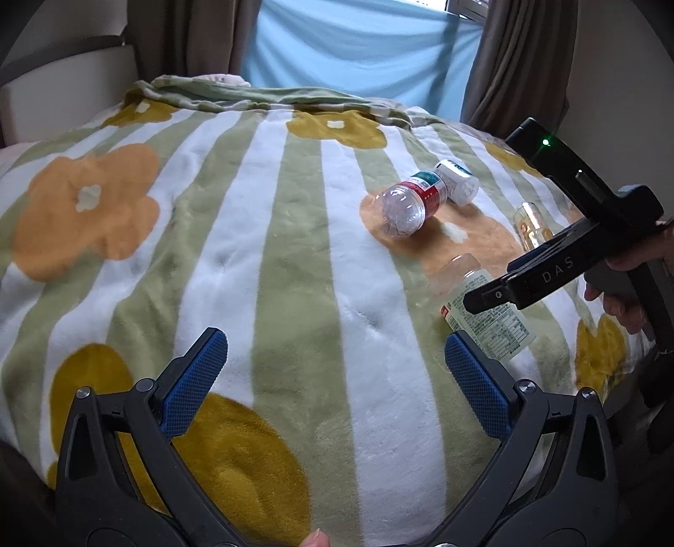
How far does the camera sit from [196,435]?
0.420ft

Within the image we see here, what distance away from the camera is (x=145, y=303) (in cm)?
17.8

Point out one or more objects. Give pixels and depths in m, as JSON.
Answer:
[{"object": "blue sheet", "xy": [358, 46], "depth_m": 0.856}]

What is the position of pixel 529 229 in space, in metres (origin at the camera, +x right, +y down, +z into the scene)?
(0.330, -0.051, 0.355)

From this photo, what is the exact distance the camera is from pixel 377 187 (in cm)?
40.9

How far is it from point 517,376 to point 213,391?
0.27 m

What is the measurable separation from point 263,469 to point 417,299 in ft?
0.68

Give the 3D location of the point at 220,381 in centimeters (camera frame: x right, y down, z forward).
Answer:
(-8.5, 9.0, 16.1)

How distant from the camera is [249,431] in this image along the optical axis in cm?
14.1

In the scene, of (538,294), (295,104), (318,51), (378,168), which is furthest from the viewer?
(318,51)

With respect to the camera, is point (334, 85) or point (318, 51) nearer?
point (318, 51)

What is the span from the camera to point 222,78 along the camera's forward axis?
1.993 ft

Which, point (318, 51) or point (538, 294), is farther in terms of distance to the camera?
point (318, 51)

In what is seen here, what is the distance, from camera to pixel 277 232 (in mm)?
292

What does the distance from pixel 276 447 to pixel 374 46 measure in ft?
4.29

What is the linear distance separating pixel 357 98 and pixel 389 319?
0.70m

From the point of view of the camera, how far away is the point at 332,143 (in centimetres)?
50.2

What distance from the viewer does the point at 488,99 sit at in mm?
879
